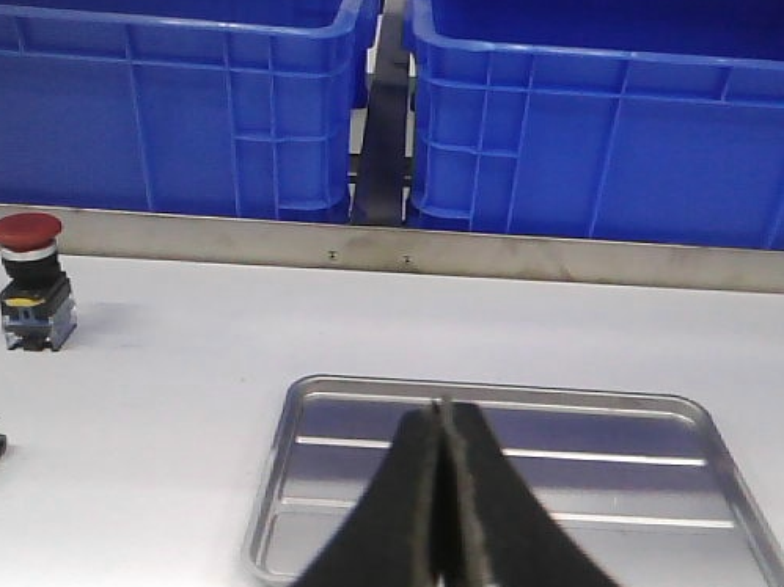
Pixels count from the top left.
Which way, and how far, should the hand shift sideways to be centered on the grey metal tray at 637,474?
=> Right: 10.3 cm.
Guess how far the grey metal tray at 637,474 is from the lens.
=> Approx. 39.9 cm.
